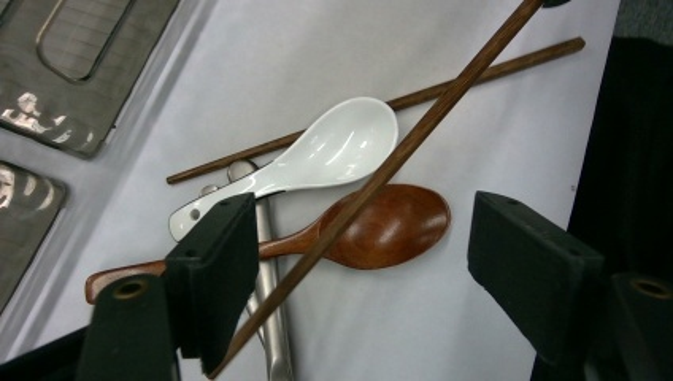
I need to know which of point x=23, y=99 and point x=388, y=51 is farther from the camera. point x=388, y=51
What's the range from the camera to the white ceramic spoon located at x=334, y=151, in metres? No need to be exact. If something is missing from the image, reply 'null'. approx. 0.18 m
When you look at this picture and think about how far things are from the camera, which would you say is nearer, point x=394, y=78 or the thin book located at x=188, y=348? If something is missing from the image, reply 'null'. null
Locate a brown wooden spoon with one point. If something is missing from the image, reply 'null'. x=389, y=227
